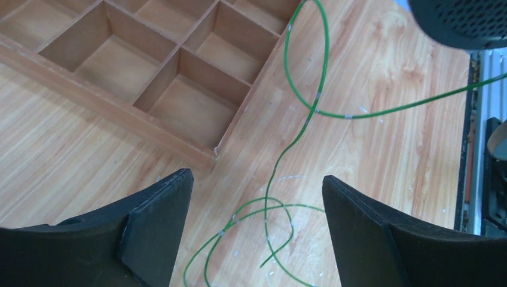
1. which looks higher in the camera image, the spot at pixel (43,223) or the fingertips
The fingertips are higher in the camera image.
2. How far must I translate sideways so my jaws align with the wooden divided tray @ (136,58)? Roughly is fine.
14 cm left to line up with the wooden divided tray.
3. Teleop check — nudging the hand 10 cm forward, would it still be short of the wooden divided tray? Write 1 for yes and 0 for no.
1
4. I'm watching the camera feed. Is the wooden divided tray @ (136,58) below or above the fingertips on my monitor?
The wooden divided tray @ (136,58) appears above the fingertips in the photo.
